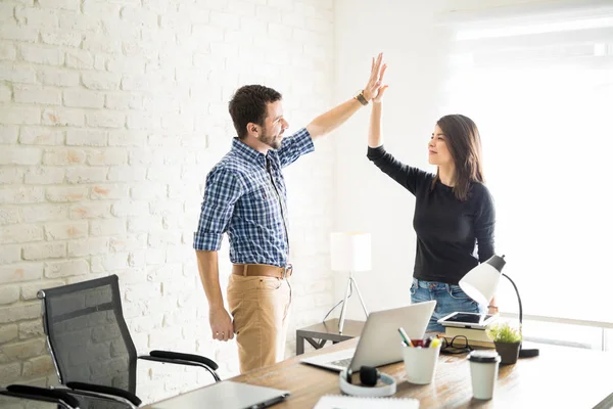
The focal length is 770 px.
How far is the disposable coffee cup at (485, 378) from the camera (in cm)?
214.5
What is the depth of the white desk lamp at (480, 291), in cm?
247.7
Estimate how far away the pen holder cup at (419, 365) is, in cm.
226.6
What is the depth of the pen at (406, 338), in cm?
231.8
